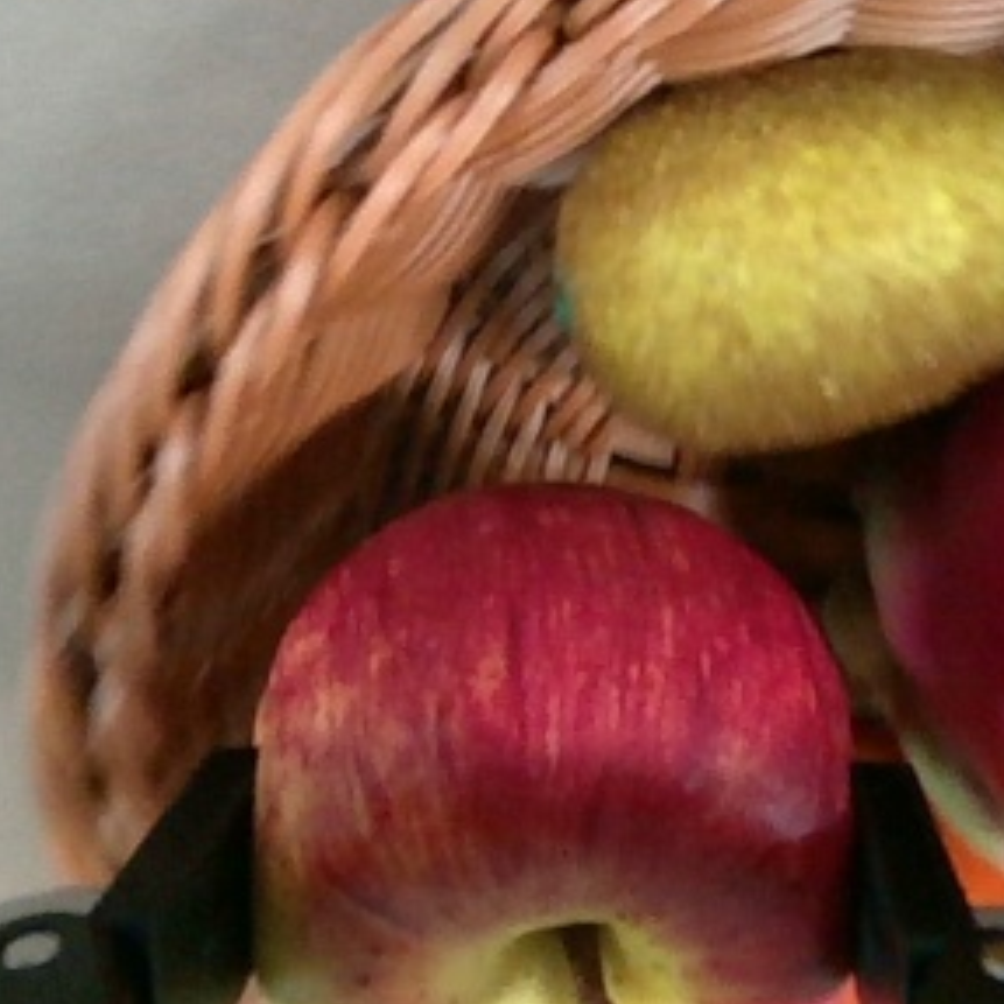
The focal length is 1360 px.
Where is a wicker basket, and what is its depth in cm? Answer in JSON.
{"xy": [561, 22], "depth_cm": 14.0}
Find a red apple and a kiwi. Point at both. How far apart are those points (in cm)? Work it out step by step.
Red apple: pixel (547, 795), depth ≈ 13.0 cm
Kiwi: pixel (827, 246), depth ≈ 15.0 cm
Offset across the image ≈ 6.2 cm
Depth offset = 15.0 - 13.0 = 2.0 cm
Distance = √(offset across the image² + depth offset²) = √(6.2² + 2.0²) = 6.5 cm
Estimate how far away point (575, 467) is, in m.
0.211
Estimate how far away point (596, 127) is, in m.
0.154
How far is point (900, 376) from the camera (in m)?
0.159
